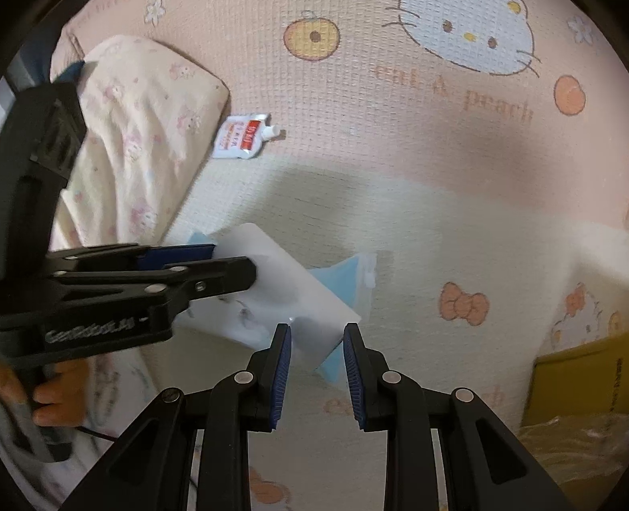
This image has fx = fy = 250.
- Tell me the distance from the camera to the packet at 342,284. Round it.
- 18 cm.
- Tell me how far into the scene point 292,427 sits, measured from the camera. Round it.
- 15 cm.
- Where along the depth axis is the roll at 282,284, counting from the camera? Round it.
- 15 cm.
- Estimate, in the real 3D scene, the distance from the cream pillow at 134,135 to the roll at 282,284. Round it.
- 30 cm.
